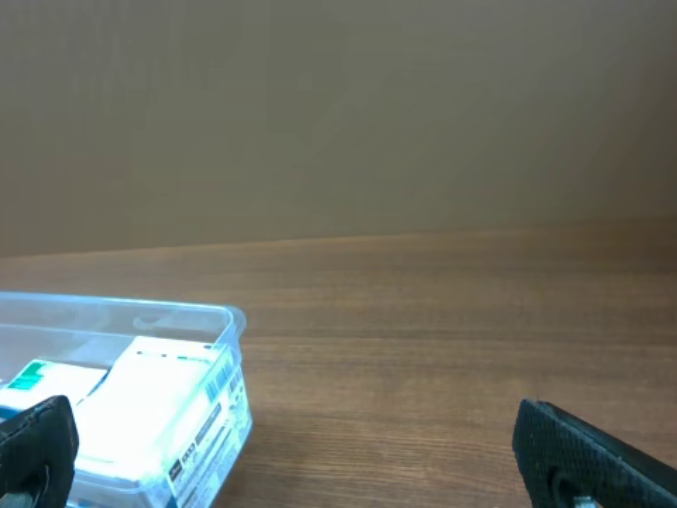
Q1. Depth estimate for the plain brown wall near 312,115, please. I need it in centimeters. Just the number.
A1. 57

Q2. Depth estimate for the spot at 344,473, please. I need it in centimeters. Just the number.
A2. 30

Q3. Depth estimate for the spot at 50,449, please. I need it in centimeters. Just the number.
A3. 8

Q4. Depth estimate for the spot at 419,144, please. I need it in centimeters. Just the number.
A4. 57

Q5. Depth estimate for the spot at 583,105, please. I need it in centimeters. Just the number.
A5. 53

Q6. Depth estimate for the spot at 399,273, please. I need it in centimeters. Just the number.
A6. 54

